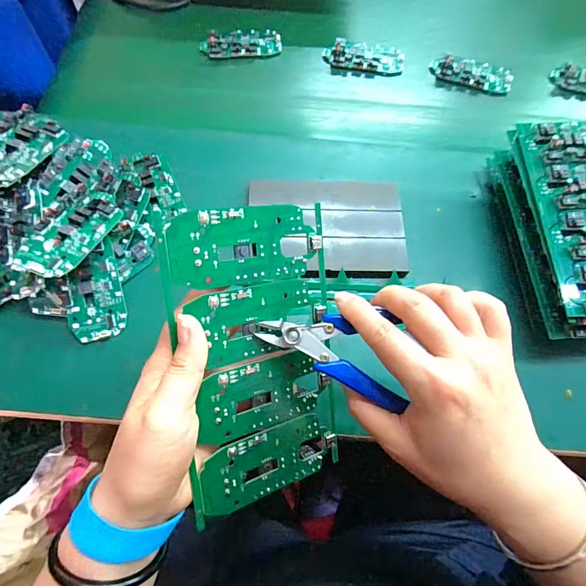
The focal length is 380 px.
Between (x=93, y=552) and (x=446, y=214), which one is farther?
(x=446, y=214)

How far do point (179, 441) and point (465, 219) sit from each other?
13.10 inches

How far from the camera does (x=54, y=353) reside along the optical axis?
31.5 centimetres

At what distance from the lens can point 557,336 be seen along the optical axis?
31.4 centimetres

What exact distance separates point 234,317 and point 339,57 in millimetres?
381

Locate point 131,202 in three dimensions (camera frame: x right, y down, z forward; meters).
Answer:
(-0.151, -0.084, 0.354)

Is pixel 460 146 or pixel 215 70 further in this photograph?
pixel 215 70

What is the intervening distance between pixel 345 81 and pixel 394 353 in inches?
14.91

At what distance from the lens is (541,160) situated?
1.108 feet

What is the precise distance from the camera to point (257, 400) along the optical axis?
0.248 metres

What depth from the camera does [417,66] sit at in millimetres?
473

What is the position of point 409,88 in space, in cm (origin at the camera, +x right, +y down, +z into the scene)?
(13.9, -24.3, 45.4)

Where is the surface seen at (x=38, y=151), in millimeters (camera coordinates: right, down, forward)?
(-224, -124, 335)

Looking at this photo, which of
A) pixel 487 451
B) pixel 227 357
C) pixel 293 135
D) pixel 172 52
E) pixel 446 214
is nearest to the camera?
pixel 487 451

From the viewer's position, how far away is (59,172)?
34.0 centimetres

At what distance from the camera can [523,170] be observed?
1.117 ft

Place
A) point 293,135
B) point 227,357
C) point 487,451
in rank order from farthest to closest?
point 293,135, point 227,357, point 487,451

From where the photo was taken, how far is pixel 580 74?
17.88 inches

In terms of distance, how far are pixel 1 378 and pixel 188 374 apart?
0.214 meters

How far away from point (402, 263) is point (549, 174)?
0.479ft

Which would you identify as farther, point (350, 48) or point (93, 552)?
point (350, 48)

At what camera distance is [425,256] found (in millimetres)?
366

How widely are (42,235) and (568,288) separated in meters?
0.421
